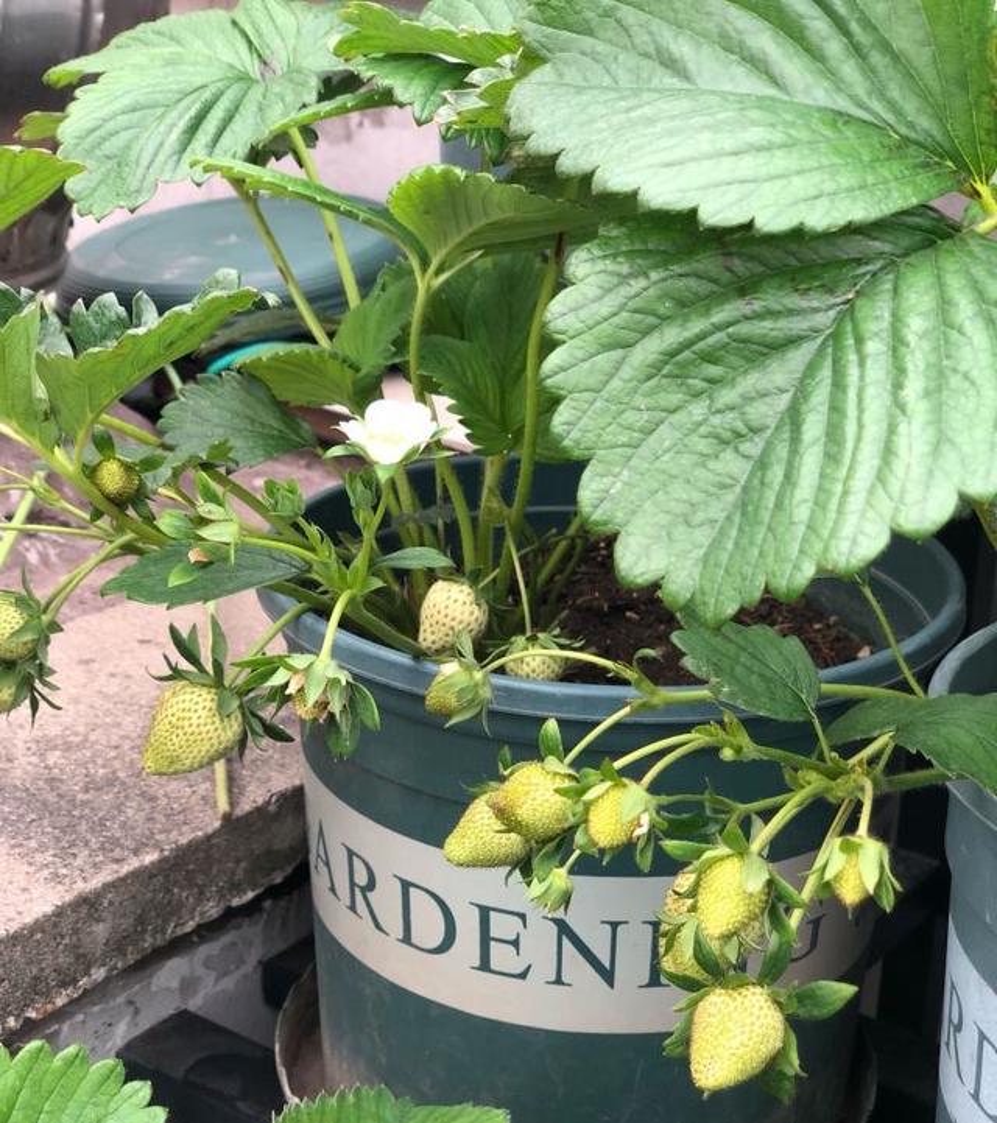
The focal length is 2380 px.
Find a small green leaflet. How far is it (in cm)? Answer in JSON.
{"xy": [133, 357], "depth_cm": 68.2}
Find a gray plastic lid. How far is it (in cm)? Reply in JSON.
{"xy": [217, 246], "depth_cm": 124.4}
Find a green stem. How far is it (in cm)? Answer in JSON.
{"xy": [531, 404], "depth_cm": 76.9}
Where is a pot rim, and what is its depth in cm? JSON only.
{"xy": [616, 697], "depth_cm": 71.8}
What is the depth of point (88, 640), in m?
1.061
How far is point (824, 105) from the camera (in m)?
0.633
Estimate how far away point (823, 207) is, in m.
0.607
